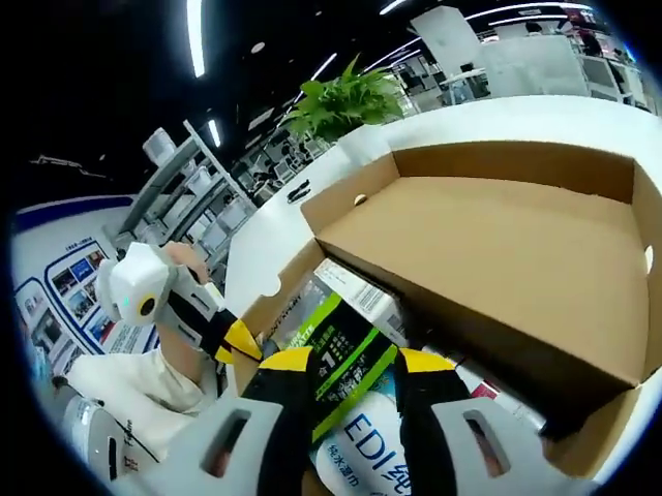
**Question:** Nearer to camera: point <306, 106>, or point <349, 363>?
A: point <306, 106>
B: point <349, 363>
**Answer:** B

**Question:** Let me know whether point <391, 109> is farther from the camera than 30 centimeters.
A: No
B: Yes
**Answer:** B

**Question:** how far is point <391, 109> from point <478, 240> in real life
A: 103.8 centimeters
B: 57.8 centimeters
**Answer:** B

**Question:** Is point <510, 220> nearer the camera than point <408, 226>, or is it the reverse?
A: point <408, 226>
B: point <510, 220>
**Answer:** B

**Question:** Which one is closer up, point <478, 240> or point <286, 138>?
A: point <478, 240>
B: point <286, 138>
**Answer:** A

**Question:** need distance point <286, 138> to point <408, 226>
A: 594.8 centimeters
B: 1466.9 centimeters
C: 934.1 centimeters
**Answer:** A

